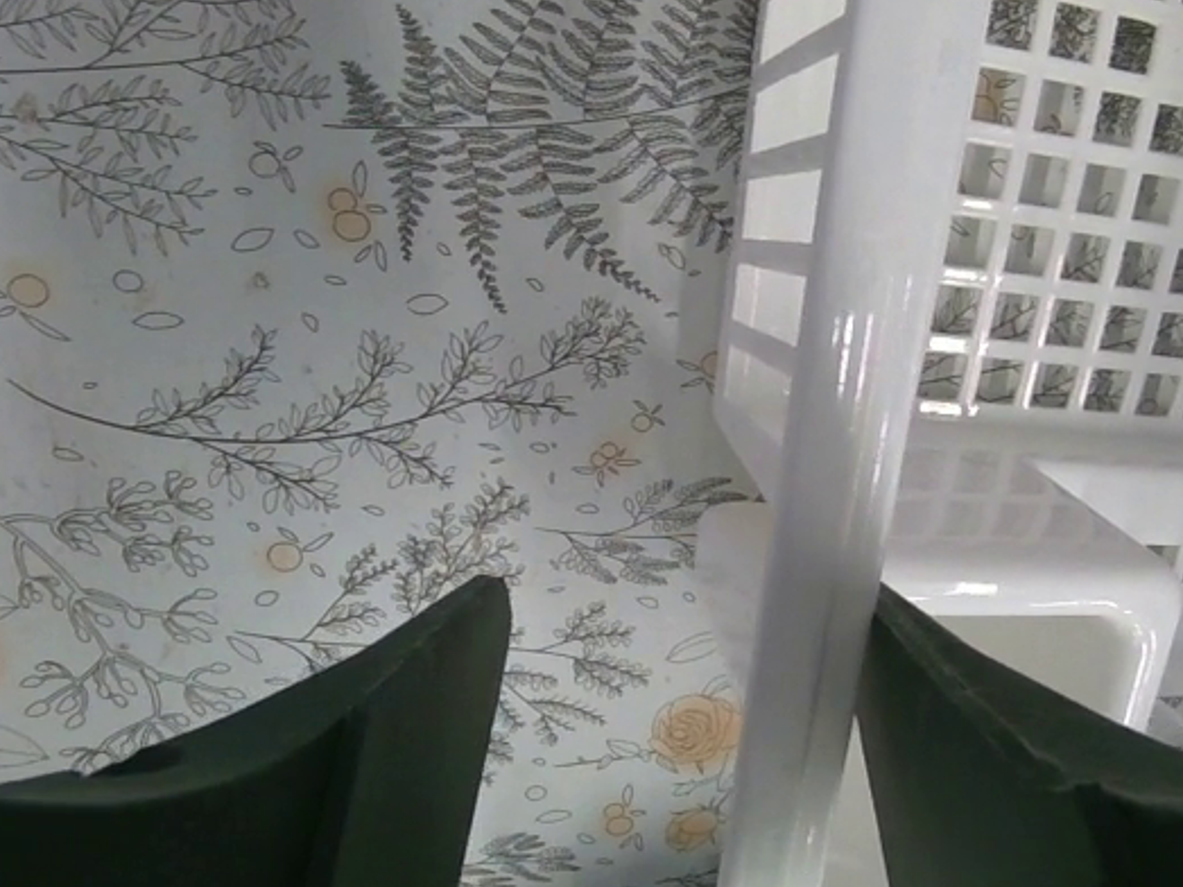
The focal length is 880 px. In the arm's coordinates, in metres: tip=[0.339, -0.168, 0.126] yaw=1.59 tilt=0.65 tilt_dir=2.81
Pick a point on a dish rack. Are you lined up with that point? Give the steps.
Dish rack: at (1068, 331)
Spot straight below the gripper: (581, 446)
Gap right in the picture ≈ 0.151 m
Gap up in the picture ≈ 0.031 m
Picture right, in the arm's axes = (cos(yaw), sin(yaw)) = (cos(1.59), sin(1.59)) = (-0.019, 1.000)
Picture up, in the arm's axes = (-sin(yaw), cos(yaw)) = (-1.000, -0.019)
Move = gap right × picture right + gap up × picture up = 0.151 × (-0.019, 1.000) + 0.031 × (-1.000, -0.019) = (-0.034, 0.150) m
New position = tip + move = (0.339, -0.168) + (-0.034, 0.150) = (0.305, -0.018) m
Distance to move = √((-0.034)² + 0.150²) = 0.154 m
Lined up (within 0.02 m)? 0.154 ≥ 0.02, so no
